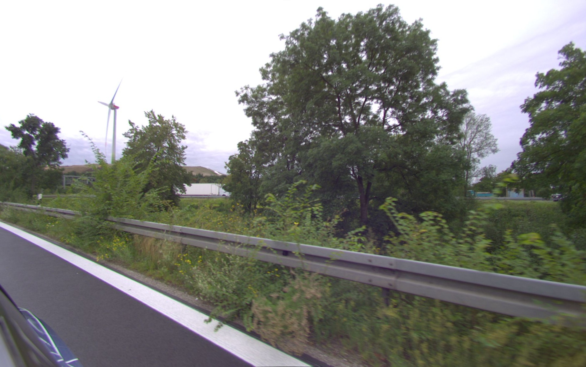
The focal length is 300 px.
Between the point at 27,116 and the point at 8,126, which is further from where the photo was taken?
the point at 27,116

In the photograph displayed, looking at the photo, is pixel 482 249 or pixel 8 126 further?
pixel 8 126

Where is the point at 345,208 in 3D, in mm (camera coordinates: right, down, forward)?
(2541, 1127, 13470)

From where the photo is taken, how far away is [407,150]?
14.1 m

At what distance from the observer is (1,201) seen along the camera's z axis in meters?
18.3

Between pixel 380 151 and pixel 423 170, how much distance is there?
4.09 metres

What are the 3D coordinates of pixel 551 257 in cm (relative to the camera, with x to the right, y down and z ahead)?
(1773, 493, 2053)

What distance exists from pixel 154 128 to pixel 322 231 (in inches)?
814

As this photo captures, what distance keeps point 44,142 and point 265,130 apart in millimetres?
32685

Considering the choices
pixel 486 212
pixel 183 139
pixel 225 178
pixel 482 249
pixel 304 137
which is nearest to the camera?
pixel 486 212

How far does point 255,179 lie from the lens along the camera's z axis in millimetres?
43599

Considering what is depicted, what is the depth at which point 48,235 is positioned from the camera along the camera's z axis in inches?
377

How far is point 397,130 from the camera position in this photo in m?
15.1

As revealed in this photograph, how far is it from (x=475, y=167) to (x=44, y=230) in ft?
56.8

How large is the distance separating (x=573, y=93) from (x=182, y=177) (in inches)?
1271

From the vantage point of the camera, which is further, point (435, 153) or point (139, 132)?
point (139, 132)

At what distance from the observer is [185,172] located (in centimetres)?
3552

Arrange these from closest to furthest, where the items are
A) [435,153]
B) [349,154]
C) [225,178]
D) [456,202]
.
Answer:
[349,154]
[435,153]
[456,202]
[225,178]

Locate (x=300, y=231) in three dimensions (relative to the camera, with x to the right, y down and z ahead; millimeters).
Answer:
(646, 2614, 16918)

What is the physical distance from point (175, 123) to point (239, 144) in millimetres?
13569

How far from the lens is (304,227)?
17261mm

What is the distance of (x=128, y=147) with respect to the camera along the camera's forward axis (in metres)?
31.8

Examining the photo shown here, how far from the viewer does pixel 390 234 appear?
1593 cm
